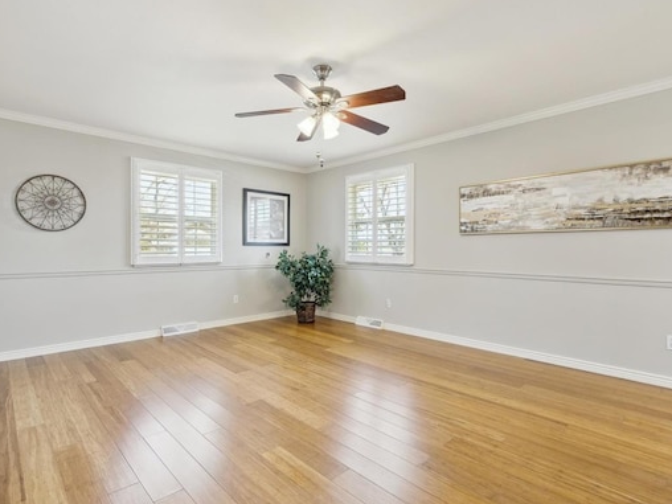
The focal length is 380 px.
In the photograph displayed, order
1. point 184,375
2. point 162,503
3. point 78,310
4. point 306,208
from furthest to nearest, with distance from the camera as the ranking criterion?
point 306,208
point 78,310
point 184,375
point 162,503

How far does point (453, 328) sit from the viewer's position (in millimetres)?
4664

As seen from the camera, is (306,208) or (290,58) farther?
(306,208)

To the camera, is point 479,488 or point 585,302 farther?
point 585,302

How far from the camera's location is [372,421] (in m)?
2.54

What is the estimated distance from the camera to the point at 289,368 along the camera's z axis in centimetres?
362

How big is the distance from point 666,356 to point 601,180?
63.3 inches

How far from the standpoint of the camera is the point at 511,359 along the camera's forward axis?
13.1 ft

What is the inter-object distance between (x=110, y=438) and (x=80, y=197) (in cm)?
303

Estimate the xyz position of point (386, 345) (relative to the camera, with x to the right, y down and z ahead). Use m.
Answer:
(0.60, 1.12, 4.48)

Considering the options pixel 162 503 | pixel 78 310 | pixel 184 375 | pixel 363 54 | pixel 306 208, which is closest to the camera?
pixel 162 503

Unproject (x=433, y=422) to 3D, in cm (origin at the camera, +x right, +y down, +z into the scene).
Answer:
(65, 115, 254)

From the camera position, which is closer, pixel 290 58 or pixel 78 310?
pixel 290 58

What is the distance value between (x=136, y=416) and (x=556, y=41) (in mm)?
3824

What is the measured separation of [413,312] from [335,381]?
2088mm

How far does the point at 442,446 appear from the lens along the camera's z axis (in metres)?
2.23

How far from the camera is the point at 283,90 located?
326cm

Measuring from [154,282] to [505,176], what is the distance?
444cm

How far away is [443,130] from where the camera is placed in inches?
177

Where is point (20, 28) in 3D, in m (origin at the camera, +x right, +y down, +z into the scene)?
(-2.01, -1.42, 2.33)

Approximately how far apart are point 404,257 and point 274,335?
2.04 m

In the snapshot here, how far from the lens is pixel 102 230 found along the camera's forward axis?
14.3ft

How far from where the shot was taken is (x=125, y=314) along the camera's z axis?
4.53 metres
